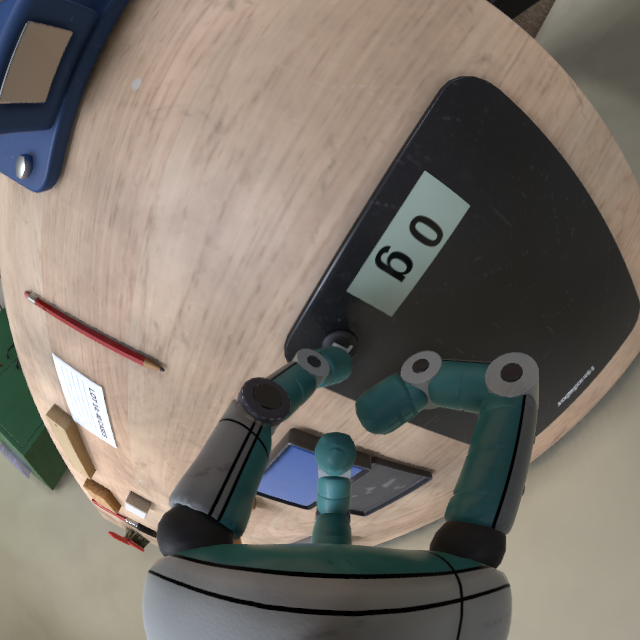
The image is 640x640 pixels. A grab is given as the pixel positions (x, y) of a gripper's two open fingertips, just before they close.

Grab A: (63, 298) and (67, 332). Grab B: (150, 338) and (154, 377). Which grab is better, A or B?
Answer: A

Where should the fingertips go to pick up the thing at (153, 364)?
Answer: [[76, 311], [82, 335]]

